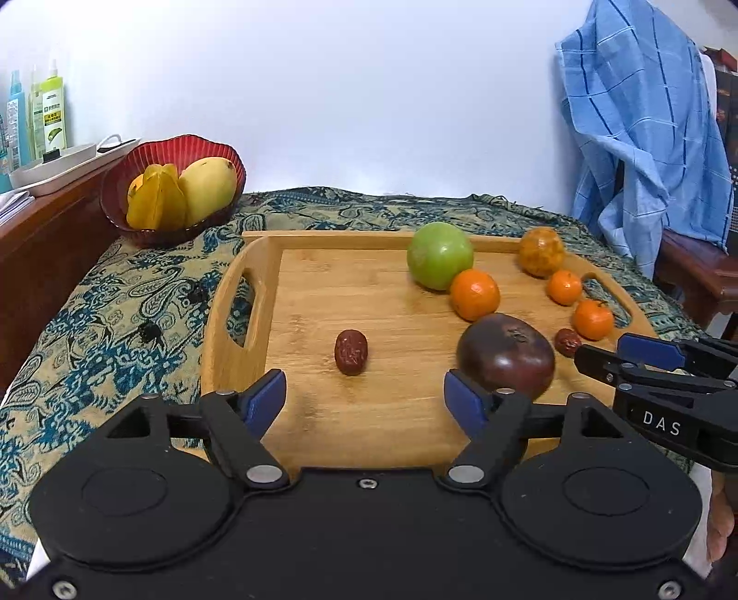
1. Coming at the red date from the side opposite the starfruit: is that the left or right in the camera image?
right
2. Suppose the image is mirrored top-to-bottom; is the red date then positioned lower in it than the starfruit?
no
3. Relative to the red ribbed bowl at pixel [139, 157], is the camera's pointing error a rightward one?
yes
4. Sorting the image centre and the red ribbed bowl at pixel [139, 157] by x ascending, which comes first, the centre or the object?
the object
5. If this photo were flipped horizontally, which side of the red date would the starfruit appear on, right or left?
right
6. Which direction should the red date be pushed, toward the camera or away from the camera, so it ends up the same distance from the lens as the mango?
away from the camera
